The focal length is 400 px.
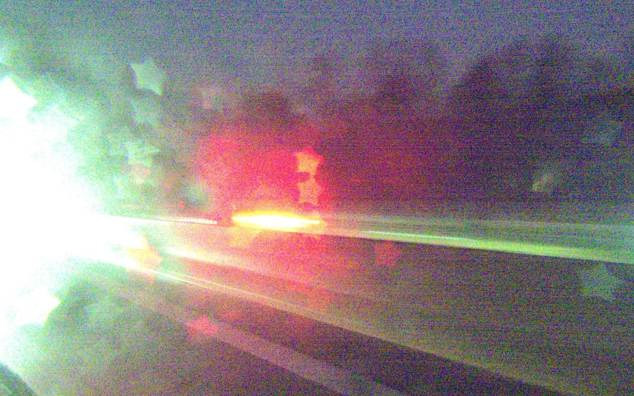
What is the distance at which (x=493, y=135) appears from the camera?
34683 millimetres

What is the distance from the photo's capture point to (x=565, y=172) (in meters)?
27.2

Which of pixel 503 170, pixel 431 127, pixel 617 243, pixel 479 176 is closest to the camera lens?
pixel 617 243

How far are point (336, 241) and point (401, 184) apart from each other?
24254 millimetres

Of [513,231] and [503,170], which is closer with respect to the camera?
[513,231]

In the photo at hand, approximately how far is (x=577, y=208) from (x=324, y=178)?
79.0ft

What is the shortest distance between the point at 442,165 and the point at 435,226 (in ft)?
20.2

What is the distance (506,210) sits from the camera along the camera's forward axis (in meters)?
26.1

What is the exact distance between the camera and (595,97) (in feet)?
113

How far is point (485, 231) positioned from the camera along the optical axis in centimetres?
2594

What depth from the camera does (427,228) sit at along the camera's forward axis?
2919cm

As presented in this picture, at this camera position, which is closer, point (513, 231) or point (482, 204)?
point (513, 231)

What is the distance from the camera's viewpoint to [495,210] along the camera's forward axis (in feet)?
87.2

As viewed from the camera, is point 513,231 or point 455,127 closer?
point 513,231

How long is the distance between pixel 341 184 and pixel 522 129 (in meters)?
17.1

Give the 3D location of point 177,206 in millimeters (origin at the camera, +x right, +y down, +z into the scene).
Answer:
(-19566, 1121, 57593)

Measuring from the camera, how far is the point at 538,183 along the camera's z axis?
90.9ft

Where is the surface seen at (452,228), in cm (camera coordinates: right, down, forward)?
(949, 205, 2774)

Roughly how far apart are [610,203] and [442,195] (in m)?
11.4

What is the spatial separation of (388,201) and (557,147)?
580 inches

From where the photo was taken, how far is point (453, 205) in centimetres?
2874

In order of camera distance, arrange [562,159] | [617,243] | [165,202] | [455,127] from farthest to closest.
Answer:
1. [165,202]
2. [455,127]
3. [562,159]
4. [617,243]

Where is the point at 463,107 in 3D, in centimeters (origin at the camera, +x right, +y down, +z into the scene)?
(1400, -838, 3736)
